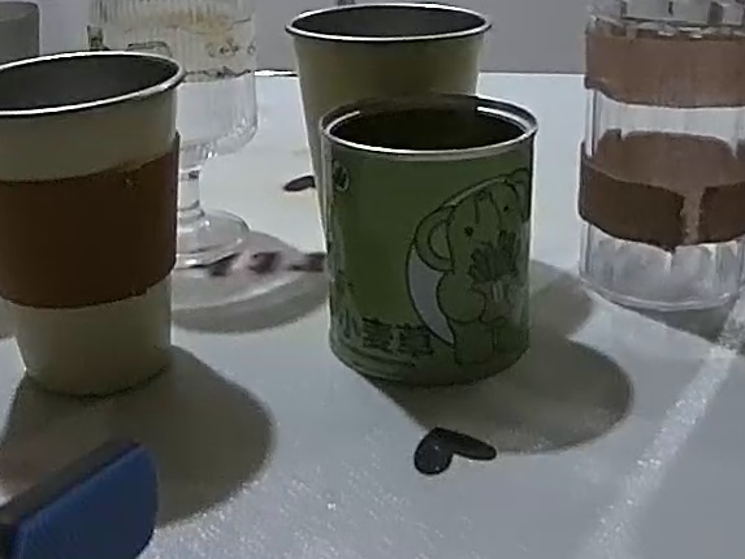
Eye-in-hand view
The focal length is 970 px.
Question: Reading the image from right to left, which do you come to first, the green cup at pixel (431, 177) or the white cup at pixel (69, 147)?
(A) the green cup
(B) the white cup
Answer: A

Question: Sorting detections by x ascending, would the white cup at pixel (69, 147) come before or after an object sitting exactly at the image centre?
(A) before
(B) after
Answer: A

